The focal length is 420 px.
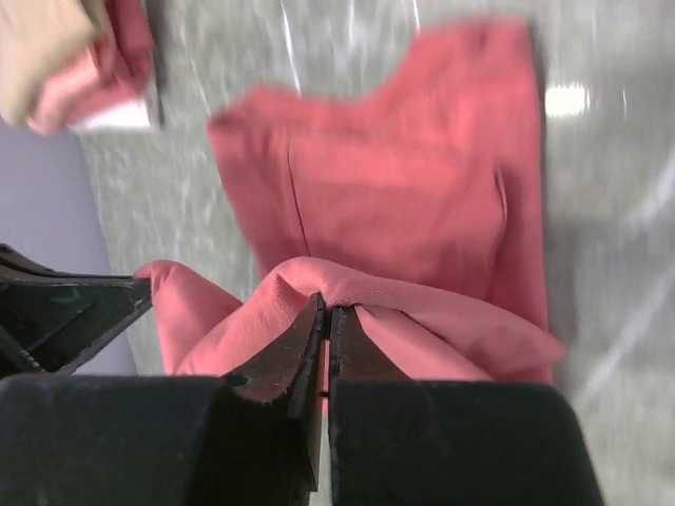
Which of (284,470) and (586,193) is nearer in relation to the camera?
(284,470)

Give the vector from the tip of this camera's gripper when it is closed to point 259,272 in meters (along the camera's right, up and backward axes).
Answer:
(-0.075, -0.002, -0.238)

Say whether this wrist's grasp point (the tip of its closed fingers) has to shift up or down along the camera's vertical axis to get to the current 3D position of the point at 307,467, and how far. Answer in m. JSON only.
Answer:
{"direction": "down", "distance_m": 0.019}

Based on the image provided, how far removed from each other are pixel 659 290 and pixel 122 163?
1.892 feet

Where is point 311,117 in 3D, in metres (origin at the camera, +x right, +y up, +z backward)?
(-0.026, 0.100, -0.309)

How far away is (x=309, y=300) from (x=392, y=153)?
16.3cm

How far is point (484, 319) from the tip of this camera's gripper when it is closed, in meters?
0.092

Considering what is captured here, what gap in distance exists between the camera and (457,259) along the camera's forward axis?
25.7 cm

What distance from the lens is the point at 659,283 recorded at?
202 millimetres

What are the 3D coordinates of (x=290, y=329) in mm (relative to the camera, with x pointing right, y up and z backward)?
(-14, -20, -107)

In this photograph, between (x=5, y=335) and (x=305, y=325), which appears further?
(x=5, y=335)

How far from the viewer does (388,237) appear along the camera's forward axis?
289 millimetres

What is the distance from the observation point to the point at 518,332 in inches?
8.44

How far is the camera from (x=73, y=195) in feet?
2.154

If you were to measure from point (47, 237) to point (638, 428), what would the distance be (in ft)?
2.495

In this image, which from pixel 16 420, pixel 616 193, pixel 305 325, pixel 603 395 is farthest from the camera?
pixel 603 395

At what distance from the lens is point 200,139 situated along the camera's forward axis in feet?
1.360

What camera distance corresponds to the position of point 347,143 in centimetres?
29.1

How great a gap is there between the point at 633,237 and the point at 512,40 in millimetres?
117

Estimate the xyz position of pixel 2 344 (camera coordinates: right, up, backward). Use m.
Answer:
(-0.202, -0.055, -0.240)

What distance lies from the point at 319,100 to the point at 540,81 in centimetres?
15.4

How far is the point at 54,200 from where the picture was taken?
2.097 ft

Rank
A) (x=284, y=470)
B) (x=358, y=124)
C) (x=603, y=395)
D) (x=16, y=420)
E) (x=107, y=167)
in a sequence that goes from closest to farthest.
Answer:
(x=16, y=420)
(x=284, y=470)
(x=603, y=395)
(x=358, y=124)
(x=107, y=167)

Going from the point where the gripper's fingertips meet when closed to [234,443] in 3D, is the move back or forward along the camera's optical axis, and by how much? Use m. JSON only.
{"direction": "back", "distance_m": 0.110}

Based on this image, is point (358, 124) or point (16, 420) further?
point (358, 124)

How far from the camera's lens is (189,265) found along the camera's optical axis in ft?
1.637

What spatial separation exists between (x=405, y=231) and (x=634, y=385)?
0.155 metres
